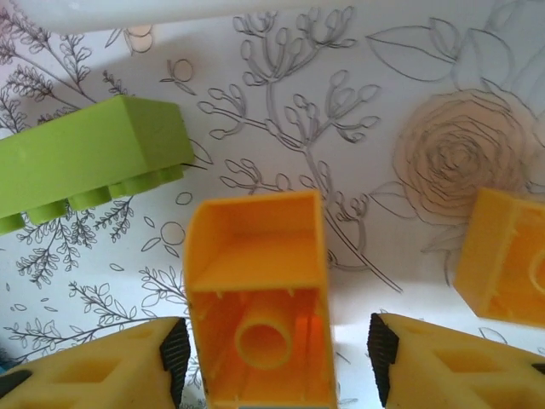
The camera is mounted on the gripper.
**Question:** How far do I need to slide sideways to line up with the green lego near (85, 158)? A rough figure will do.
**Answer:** left by 5 centimeters

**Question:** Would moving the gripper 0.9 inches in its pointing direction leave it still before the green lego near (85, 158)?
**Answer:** nope

